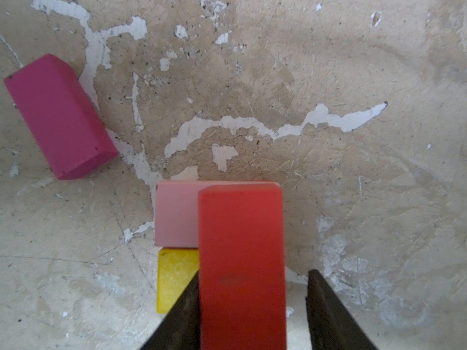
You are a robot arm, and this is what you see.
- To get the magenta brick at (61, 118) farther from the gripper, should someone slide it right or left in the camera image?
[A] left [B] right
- [A]
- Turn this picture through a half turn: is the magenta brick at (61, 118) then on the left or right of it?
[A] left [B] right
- [B]
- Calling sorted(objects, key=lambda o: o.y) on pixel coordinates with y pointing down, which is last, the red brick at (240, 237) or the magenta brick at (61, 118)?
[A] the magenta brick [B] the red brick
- [B]
